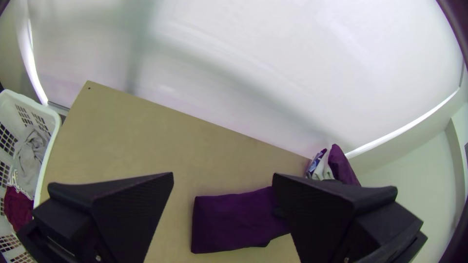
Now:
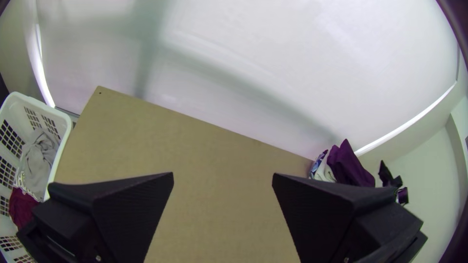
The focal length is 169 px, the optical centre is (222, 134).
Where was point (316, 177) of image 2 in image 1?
[313, 176]
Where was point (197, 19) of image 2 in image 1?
[191, 10]
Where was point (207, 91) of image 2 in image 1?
[201, 86]
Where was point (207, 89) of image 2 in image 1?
[201, 84]
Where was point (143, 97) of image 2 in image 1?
[134, 92]
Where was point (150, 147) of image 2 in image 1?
[140, 145]
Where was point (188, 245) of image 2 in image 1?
[179, 248]
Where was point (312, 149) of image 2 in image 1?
[309, 148]
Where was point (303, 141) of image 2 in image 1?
[300, 140]
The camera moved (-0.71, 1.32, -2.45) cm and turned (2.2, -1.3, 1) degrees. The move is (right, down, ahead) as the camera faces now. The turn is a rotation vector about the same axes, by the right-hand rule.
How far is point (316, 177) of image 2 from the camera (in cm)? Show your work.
In image 1: (313, 176)
Lens distortion: too large to triangulate
Depth ≈ 63.0 cm
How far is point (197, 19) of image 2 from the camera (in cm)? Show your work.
In image 1: (191, 10)
Lens distortion: too large to triangulate
Depth ≈ 34.9 cm
